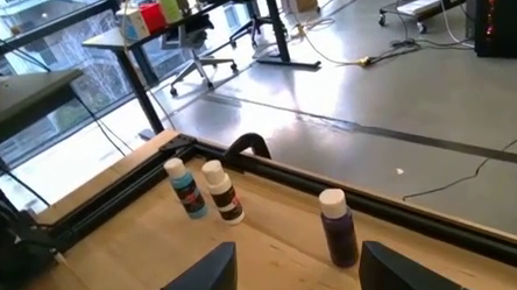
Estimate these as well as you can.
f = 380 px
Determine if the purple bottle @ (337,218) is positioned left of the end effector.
no
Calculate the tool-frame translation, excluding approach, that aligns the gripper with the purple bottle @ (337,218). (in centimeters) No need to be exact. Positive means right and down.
6, 11
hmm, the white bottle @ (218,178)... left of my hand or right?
left
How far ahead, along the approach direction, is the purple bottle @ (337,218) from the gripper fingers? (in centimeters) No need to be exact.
27
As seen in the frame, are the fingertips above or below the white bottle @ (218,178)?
below
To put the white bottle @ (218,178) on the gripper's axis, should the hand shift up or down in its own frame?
down
